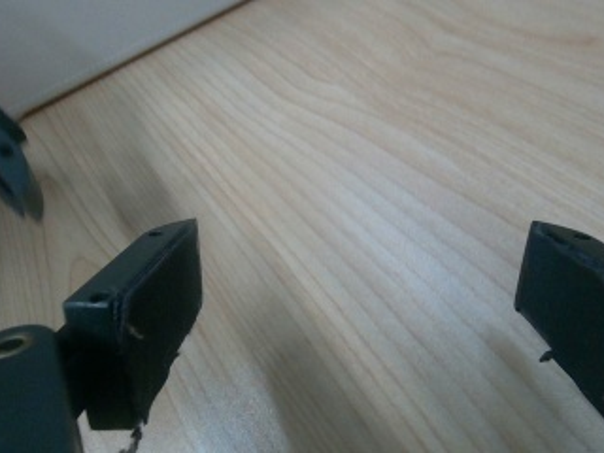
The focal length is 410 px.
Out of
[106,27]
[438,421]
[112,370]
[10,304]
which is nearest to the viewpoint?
[112,370]

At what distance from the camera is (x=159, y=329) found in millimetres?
77

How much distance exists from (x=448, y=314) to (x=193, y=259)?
0.073 metres

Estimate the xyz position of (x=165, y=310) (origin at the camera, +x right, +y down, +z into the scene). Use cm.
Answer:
(-2.6, 1.6, 7.9)

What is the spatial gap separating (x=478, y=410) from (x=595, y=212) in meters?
0.074

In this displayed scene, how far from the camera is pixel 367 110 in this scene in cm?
17.5

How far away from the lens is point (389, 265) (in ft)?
0.426

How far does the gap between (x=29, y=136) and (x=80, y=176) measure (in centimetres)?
5.2

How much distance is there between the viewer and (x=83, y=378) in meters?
0.066

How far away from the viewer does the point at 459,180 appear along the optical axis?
143 millimetres

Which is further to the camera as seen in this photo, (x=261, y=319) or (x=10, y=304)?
(x=10, y=304)

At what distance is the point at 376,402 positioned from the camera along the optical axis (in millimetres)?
108

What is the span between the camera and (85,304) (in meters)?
0.063

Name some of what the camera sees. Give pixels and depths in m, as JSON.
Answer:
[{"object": "box wall", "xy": [61, 46], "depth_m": 0.213}]

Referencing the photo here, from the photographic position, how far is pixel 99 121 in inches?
8.24

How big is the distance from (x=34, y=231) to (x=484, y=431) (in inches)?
7.00

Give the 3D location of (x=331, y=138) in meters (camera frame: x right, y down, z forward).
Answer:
(0.012, -0.036, 0.169)

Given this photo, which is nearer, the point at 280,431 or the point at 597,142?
the point at 280,431
